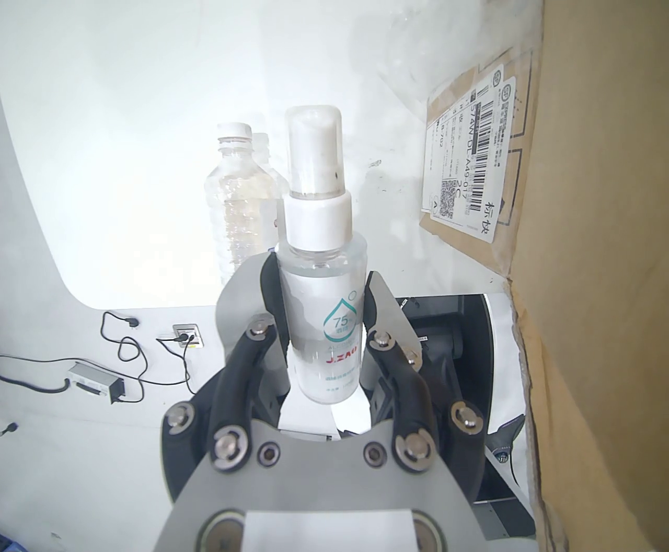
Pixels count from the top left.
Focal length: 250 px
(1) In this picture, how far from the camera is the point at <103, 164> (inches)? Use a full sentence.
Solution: In this image, the depth of the point at <103, 164> is roughly 9.8 inches.
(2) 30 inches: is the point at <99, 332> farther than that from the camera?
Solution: Yes.
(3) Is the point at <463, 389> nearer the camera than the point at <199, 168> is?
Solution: No.
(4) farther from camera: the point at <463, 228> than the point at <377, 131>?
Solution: No.
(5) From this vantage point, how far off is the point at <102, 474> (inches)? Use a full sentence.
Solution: The camera sees the point at <102, 474> at a depth of 55.4 inches.
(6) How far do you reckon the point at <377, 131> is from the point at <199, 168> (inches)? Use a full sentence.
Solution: From the point at <377, 131> to the point at <199, 168> it is 7.1 inches.
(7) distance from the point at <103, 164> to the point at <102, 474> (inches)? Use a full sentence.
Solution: The direct distance between the point at <103, 164> and the point at <102, 474> works out to 83.3 inches.
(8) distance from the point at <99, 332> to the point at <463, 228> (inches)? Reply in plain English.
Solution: Straight-line distance, the point at <99, 332> to the point at <463, 228>: 59.3 inches.
